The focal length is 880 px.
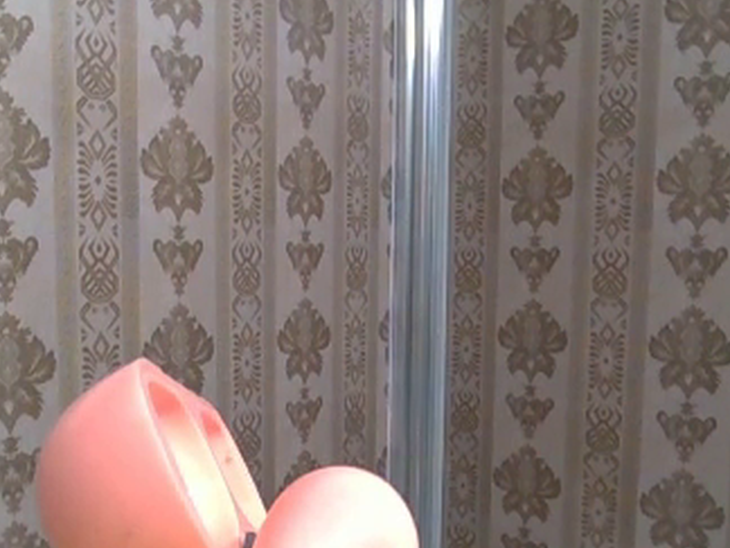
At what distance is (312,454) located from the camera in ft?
2.54

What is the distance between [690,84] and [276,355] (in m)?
0.40

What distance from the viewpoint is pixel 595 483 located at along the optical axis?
770 millimetres

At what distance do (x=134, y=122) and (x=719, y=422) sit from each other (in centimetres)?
50.6

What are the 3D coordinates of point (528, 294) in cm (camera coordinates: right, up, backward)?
(14.8, -2.0, -81.1)

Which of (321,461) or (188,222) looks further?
(321,461)

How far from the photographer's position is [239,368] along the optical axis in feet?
2.30

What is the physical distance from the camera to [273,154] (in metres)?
0.73

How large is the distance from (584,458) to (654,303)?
0.15 meters

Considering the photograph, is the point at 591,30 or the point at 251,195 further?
the point at 591,30

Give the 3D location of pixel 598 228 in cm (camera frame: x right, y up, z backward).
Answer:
(19.9, 3.7, -77.2)

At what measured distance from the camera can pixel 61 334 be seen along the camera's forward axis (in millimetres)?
569

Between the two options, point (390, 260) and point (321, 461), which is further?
point (390, 260)

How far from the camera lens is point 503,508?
82.4 centimetres

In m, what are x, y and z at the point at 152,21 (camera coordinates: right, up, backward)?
(-0.150, 0.175, -0.628)

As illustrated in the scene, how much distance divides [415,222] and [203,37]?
0.28 m

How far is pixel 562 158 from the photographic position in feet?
2.60

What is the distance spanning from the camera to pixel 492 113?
83.4cm

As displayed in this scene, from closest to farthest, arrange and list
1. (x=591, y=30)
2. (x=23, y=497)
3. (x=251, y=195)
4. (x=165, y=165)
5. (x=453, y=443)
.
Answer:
(x=23, y=497) → (x=165, y=165) → (x=251, y=195) → (x=591, y=30) → (x=453, y=443)

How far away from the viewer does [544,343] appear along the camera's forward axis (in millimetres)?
801

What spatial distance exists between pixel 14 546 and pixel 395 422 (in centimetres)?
41.5

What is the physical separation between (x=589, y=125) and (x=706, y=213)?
127mm

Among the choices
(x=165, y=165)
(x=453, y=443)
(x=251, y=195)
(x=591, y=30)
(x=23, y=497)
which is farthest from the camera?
(x=453, y=443)
